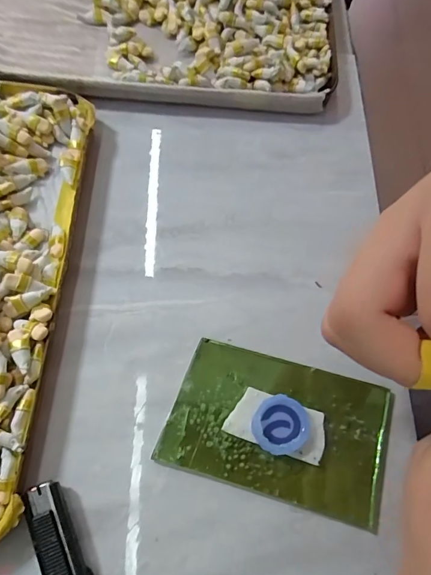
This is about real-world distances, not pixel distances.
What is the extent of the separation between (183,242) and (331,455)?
13.9cm

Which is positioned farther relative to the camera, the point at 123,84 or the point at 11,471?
the point at 123,84

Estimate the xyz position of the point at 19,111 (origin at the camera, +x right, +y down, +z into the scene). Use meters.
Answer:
(-0.109, -0.095, 0.248)

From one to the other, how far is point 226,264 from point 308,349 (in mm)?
66

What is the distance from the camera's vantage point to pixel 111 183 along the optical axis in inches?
9.76

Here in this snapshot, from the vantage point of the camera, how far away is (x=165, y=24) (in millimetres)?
300

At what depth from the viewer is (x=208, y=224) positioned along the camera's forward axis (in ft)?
0.78

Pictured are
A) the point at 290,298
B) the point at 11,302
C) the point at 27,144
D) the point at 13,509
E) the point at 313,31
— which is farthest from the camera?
the point at 313,31

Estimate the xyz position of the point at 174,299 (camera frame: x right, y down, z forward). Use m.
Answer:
(-0.021, 0.009, 0.216)

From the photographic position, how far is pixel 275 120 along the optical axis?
0.28 m

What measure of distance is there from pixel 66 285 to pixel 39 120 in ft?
0.32

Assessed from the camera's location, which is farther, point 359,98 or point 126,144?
point 359,98

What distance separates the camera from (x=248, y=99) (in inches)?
10.71

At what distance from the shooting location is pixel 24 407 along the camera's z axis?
17.2 centimetres

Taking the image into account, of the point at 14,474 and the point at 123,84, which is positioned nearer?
the point at 14,474

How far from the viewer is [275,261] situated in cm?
23.0

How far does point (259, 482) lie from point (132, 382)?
0.255 ft

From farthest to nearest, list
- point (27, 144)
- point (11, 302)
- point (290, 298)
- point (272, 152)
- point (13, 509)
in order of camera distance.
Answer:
point (272, 152)
point (27, 144)
point (290, 298)
point (11, 302)
point (13, 509)

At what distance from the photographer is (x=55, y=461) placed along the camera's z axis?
17.2cm

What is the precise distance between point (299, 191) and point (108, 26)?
17.1 cm

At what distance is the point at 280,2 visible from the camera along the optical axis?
0.31 meters

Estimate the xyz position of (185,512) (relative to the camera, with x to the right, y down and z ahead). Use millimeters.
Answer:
(-14, 103, 165)

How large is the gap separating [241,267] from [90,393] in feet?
0.34
